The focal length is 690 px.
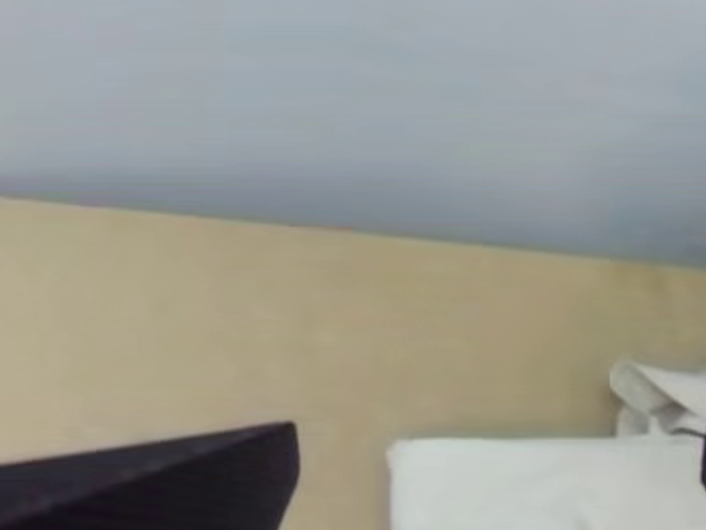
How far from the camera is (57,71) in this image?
36.8cm

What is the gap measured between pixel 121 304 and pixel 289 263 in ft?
0.34

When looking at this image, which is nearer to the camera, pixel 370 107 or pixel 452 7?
pixel 452 7

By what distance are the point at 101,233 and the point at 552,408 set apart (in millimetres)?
292

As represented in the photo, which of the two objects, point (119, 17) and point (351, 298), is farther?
point (351, 298)

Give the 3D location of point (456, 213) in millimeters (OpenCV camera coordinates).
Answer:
(67, -34, 451)

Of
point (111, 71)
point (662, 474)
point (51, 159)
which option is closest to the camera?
point (662, 474)

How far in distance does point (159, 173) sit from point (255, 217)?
7.2 centimetres

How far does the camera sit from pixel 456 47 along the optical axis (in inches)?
13.79

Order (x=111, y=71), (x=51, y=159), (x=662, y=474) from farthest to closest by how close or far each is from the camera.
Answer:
(x=51, y=159)
(x=111, y=71)
(x=662, y=474)

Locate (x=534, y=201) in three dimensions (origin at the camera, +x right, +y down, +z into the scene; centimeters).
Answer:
(11.7, -4.2, 43.9)

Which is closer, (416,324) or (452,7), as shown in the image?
(452,7)

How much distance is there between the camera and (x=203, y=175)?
433mm

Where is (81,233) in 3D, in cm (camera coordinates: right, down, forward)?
(-17.5, -1.9, 41.9)

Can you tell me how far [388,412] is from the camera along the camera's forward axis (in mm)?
362

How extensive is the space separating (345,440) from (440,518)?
0.06 metres

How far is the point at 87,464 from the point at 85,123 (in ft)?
1.21

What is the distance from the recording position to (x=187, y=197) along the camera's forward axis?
448mm

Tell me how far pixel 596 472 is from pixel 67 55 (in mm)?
366

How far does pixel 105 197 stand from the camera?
0.45m

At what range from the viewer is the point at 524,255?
42.6 centimetres

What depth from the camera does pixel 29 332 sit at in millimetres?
378

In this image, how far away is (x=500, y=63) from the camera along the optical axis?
356 millimetres
